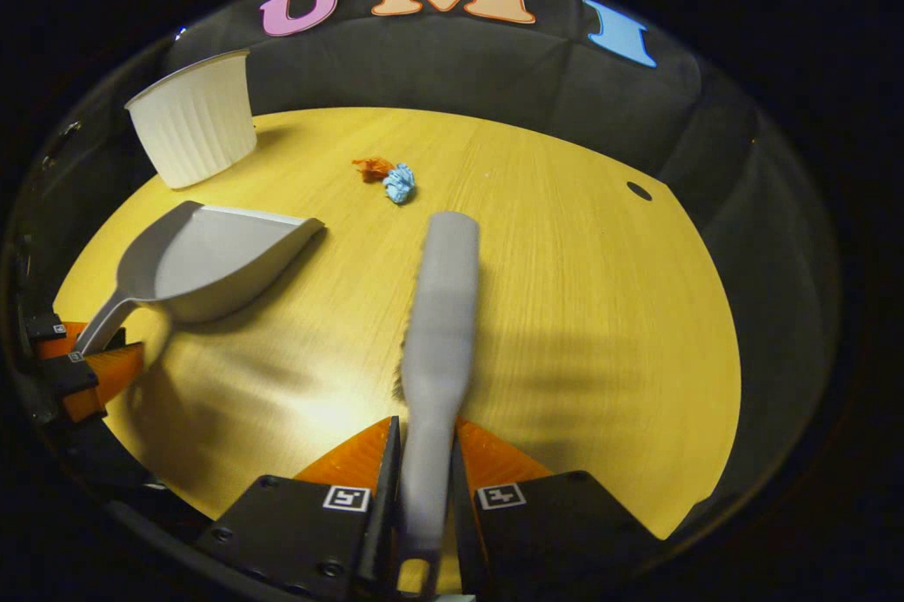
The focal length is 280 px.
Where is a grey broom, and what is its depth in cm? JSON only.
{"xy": [442, 307], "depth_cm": 13.6}
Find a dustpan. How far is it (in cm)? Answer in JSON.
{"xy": [202, 258], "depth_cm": 22.5}
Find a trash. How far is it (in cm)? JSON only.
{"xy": [393, 181], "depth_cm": 26.2}
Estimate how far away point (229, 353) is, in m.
0.177
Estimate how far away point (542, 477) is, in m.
0.070
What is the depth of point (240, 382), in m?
0.166
